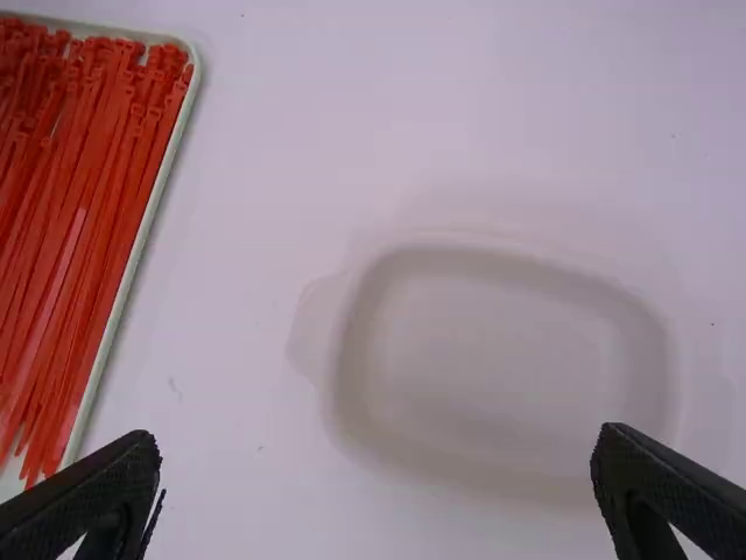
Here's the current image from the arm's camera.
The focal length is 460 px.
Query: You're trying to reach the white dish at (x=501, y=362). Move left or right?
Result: right
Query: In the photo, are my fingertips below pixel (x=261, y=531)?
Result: no
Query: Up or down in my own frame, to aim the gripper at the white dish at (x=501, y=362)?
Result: down
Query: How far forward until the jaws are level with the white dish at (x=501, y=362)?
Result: about 0.167 metres
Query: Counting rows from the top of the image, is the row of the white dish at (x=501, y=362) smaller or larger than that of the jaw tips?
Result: smaller
